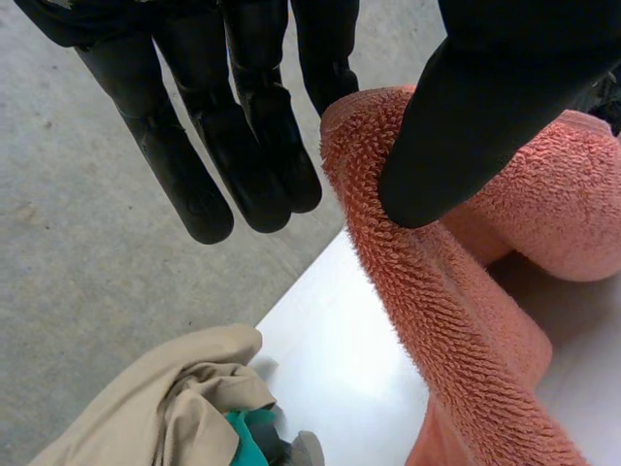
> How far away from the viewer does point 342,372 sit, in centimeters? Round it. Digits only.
47
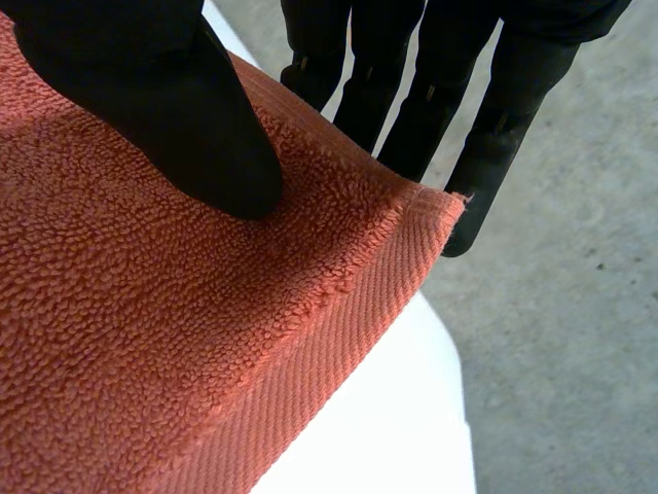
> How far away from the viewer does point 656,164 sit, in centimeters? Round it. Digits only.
46
